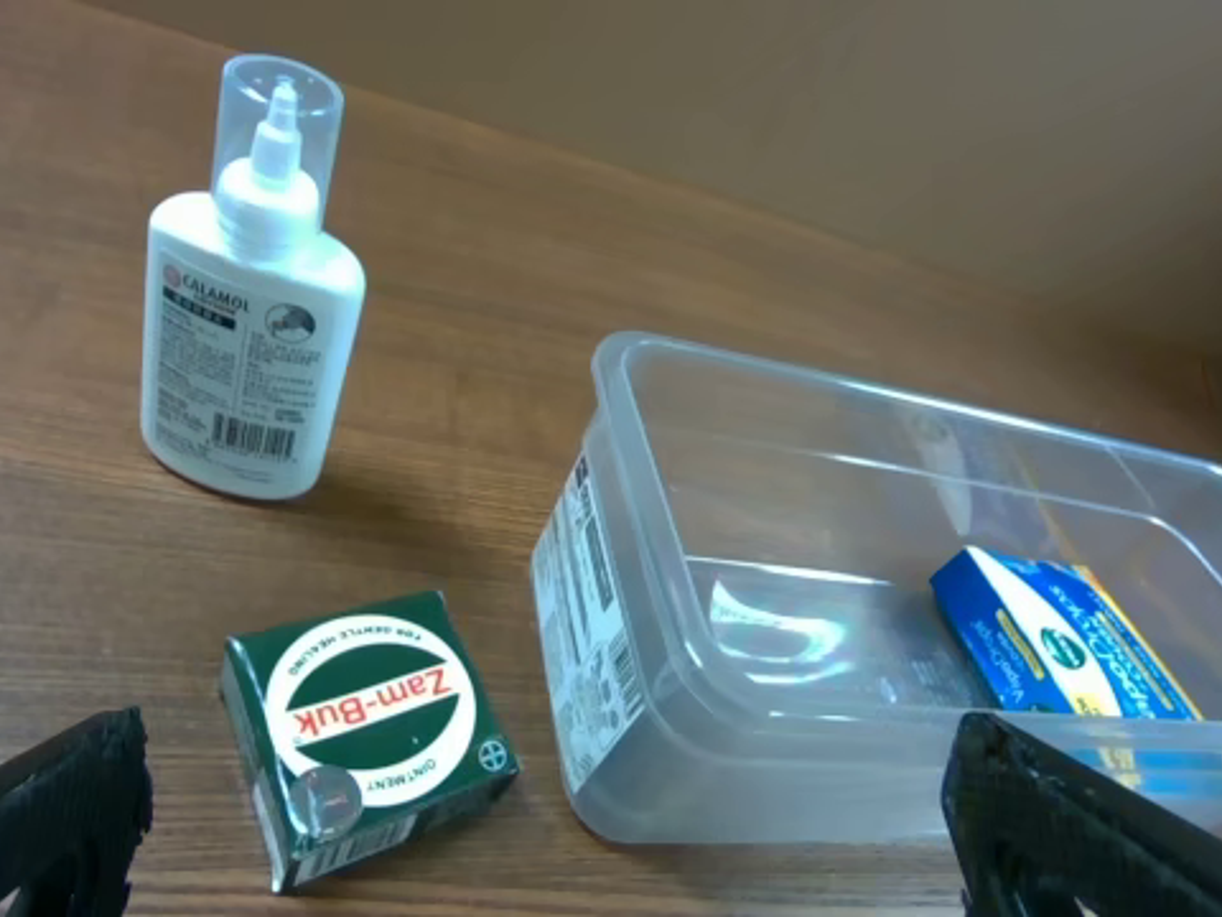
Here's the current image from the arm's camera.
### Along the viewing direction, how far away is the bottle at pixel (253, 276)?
About 22.4 cm.

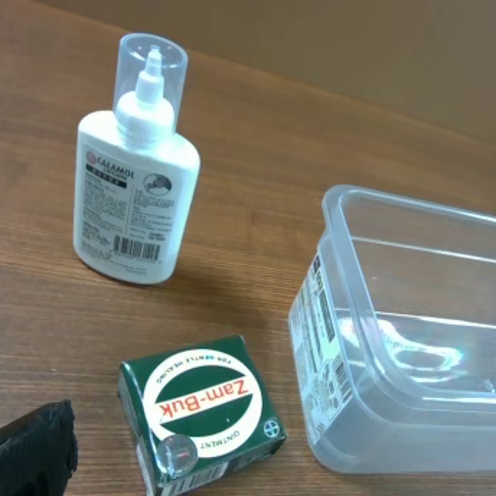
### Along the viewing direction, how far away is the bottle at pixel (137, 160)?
About 22.5 cm.

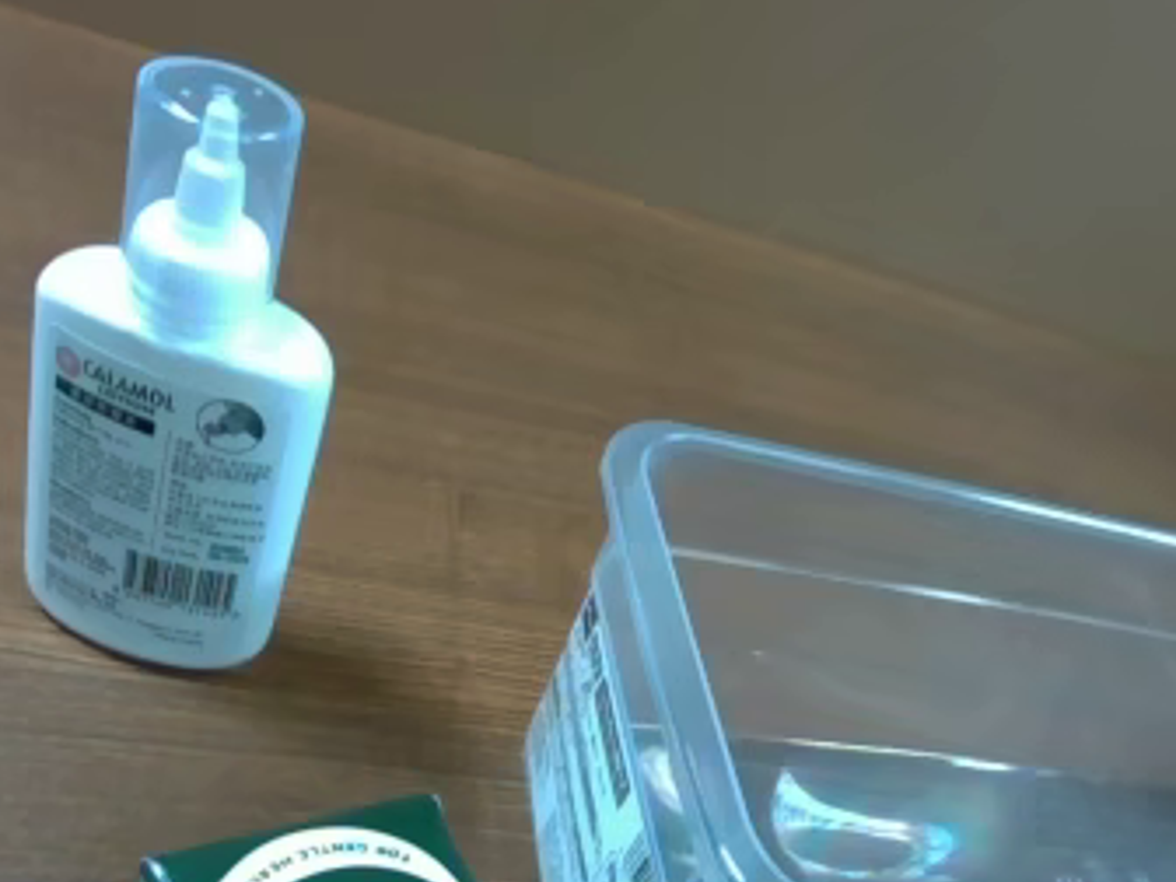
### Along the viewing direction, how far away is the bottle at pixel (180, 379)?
About 22.6 cm.

